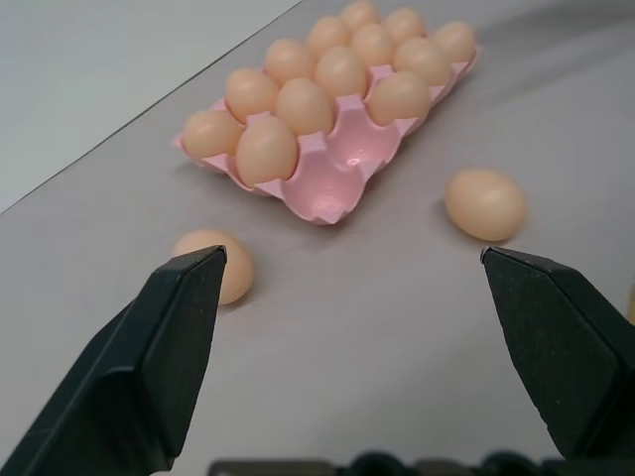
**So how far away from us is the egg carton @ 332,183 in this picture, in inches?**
The egg carton @ 332,183 sits about 9.7 in away.

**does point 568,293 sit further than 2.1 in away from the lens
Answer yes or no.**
yes

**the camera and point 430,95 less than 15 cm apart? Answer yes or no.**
no

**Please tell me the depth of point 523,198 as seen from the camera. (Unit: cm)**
Roughly 21.2 cm from the viewpoint.

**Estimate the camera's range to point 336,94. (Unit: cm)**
Looks like 27.3 cm.

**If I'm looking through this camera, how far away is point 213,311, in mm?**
93 mm or so.

